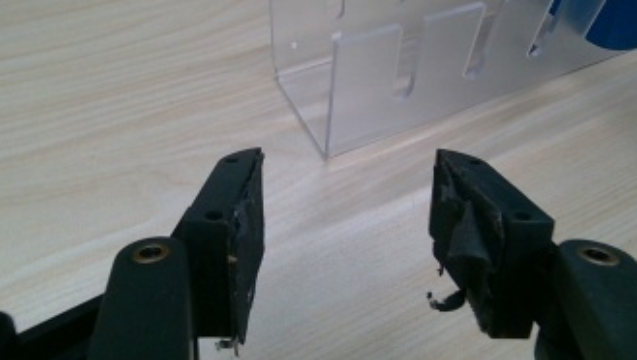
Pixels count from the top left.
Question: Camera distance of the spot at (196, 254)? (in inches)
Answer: ~3.0 inches

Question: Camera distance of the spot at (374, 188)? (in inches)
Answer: ~7.7 inches

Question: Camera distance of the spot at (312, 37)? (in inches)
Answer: ~8.6 inches

